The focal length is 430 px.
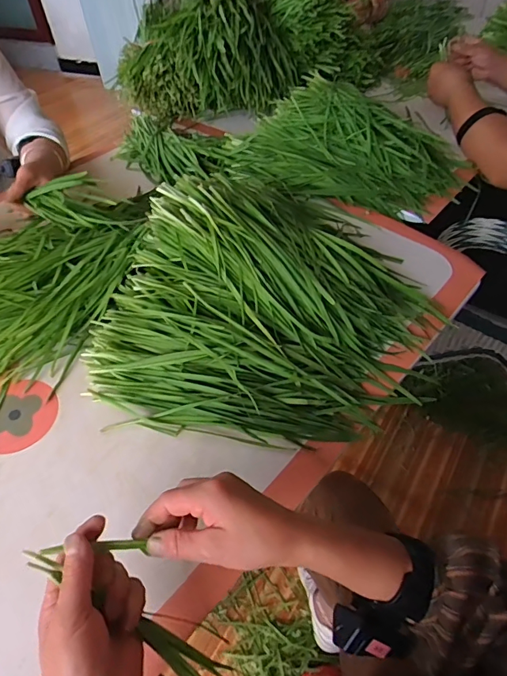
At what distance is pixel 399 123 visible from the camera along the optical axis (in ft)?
2.50

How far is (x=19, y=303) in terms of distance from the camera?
548 millimetres

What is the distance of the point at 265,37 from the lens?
0.90 metres

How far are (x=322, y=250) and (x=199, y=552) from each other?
38.3cm

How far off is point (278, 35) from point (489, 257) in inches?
25.87

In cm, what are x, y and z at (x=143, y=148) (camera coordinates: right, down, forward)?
(-21.8, -37.8, 86.3)

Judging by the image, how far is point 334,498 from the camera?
0.69 metres

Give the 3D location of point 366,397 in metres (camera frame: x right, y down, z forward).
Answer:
(0.131, 0.069, 0.502)

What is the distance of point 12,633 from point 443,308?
593 mm

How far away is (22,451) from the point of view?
473 mm

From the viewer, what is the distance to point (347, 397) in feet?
1.59

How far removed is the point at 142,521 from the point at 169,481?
0.352 ft

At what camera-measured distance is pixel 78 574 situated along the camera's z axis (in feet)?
0.99

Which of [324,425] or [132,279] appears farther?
[132,279]

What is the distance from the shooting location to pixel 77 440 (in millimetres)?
478

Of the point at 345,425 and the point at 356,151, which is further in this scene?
the point at 356,151

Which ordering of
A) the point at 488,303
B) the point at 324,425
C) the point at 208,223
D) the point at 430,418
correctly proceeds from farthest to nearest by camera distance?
1. the point at 430,418
2. the point at 488,303
3. the point at 208,223
4. the point at 324,425

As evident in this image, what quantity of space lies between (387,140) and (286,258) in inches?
15.37

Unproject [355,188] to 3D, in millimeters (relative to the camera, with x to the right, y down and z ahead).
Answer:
(174, -256, 740)

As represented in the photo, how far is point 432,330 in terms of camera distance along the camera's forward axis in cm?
56.7

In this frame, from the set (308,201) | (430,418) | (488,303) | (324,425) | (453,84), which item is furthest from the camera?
(430,418)

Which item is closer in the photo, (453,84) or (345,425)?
(345,425)

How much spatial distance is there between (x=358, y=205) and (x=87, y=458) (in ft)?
1.91
